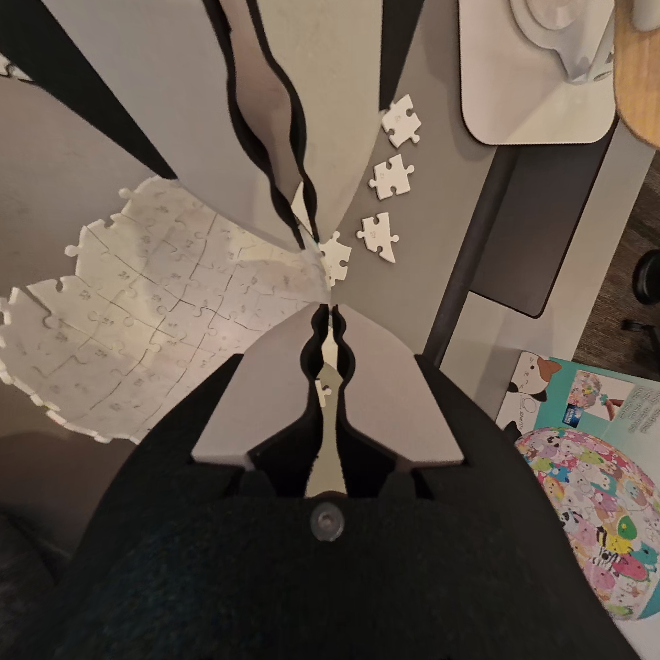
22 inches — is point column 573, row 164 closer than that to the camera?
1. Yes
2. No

1

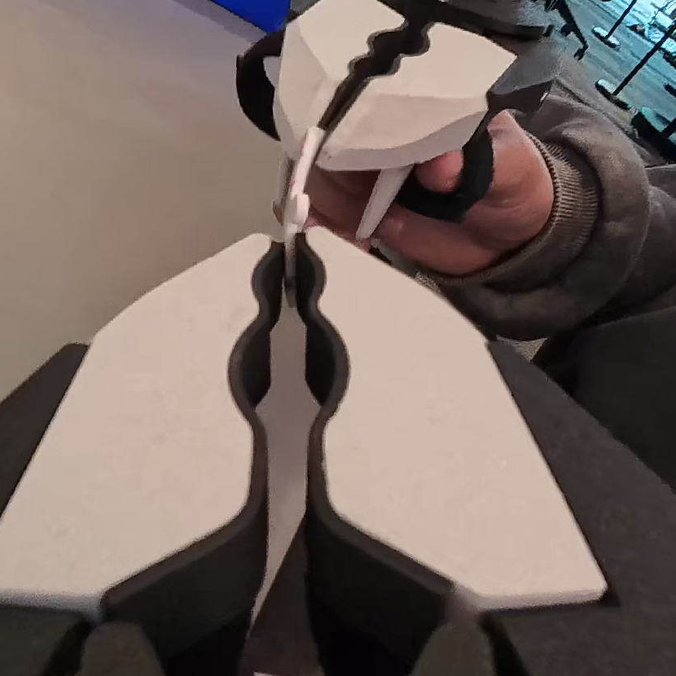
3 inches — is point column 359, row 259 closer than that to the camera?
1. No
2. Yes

1

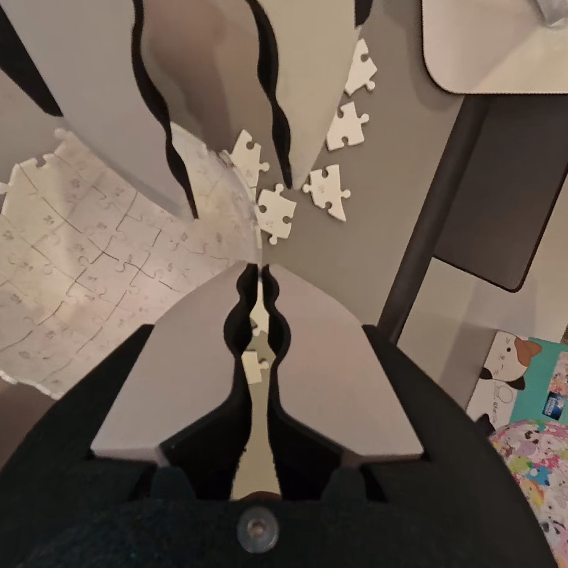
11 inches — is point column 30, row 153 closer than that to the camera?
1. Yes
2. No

1

